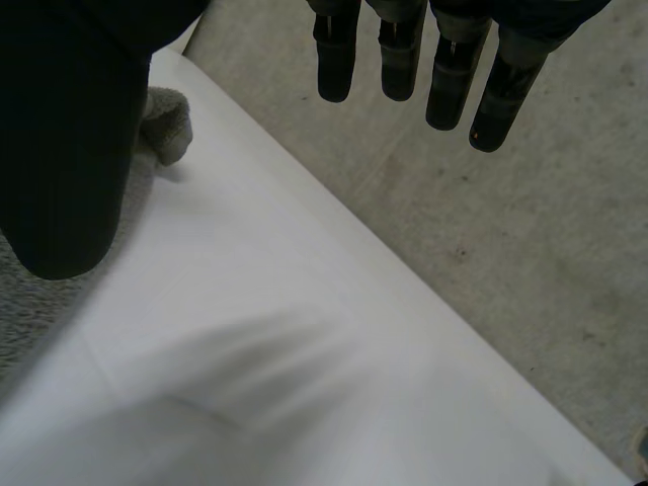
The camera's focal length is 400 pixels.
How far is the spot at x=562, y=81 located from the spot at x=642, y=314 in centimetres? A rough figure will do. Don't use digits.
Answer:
thirty-three centimetres
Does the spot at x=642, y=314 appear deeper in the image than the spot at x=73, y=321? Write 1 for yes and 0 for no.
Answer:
1
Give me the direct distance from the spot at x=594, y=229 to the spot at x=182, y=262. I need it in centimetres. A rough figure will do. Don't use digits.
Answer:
fifty-four centimetres
